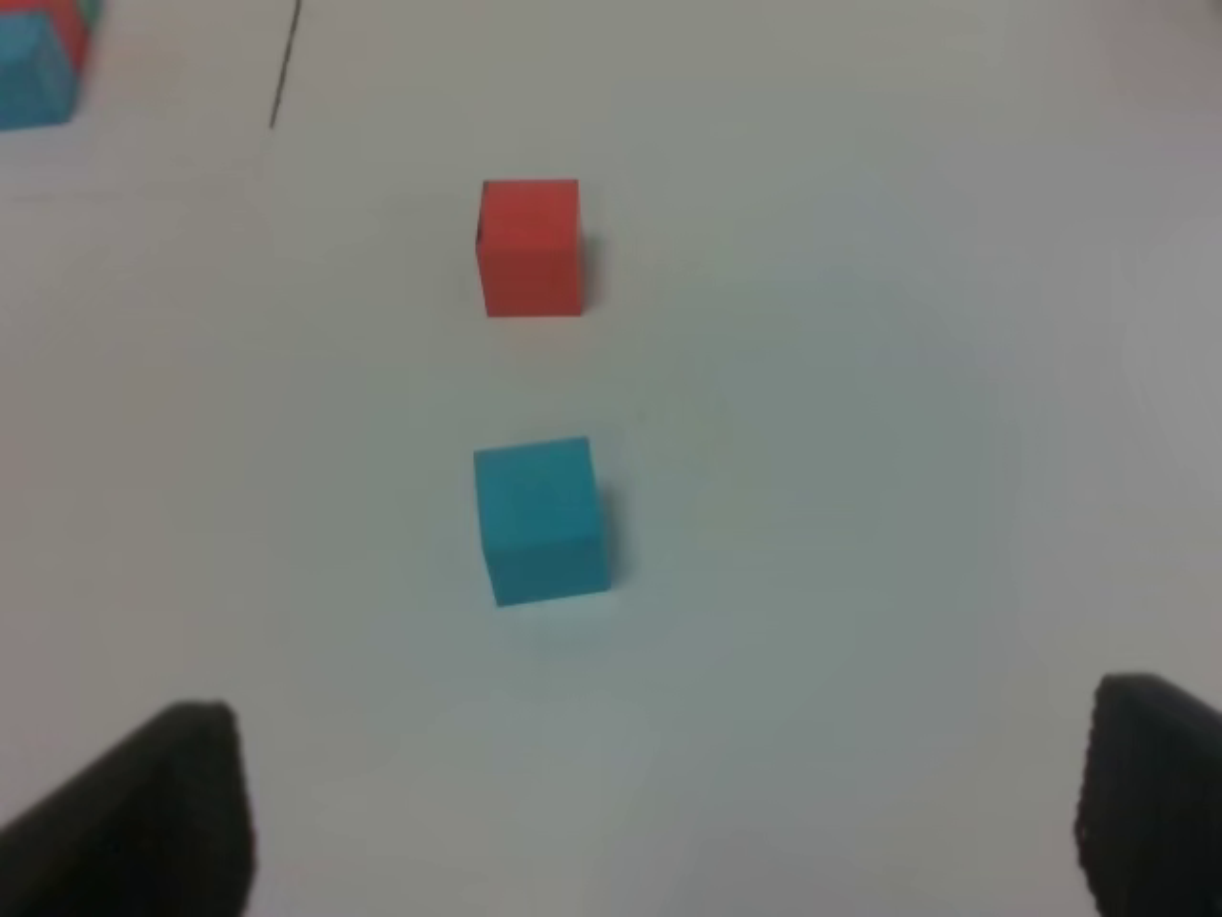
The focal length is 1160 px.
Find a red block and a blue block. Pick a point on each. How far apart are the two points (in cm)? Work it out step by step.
Red block: pixel (527, 243), depth ≈ 45.5 cm
Blue block: pixel (537, 491), depth ≈ 37.9 cm
Offset across the image ≈ 9.5 cm
Depth offset = 45.5 - 37.9 = 7.6 cm
Straight-line distance = √(offset across the image² + depth offset²) = √(9.5² + 7.6²) = 12.2 cm
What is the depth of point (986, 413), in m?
0.445
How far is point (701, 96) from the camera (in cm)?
57.4
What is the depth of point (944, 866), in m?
0.341
